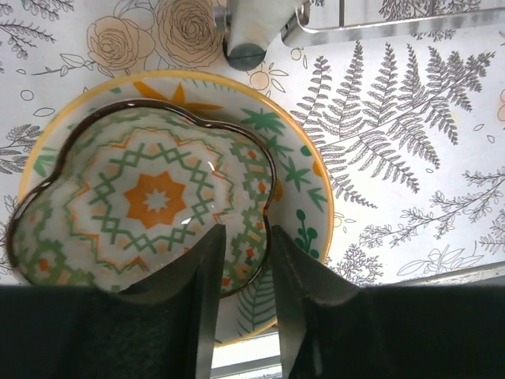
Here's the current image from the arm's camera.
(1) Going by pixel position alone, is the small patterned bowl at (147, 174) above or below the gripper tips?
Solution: above
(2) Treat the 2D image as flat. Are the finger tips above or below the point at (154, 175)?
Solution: below
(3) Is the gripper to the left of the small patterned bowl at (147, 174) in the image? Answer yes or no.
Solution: no
